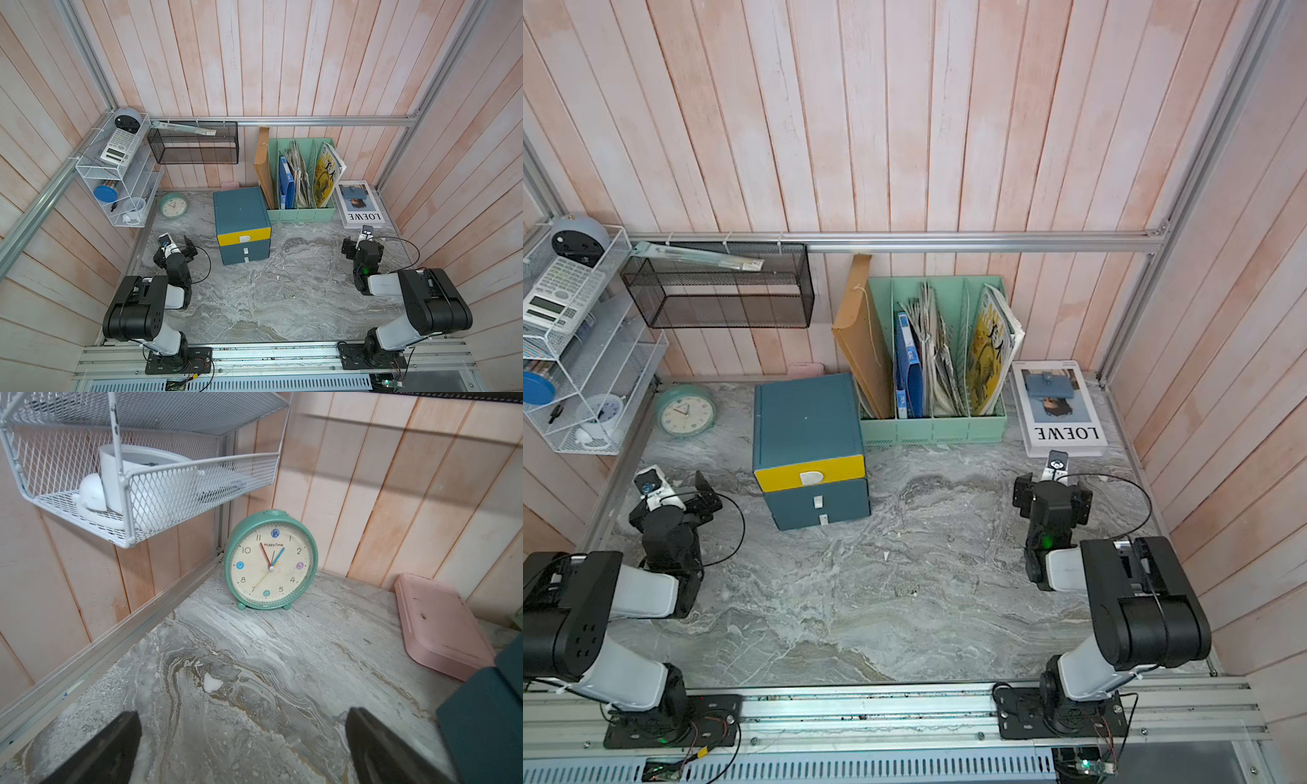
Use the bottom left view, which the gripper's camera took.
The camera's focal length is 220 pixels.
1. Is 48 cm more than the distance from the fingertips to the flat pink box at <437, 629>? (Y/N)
Y.
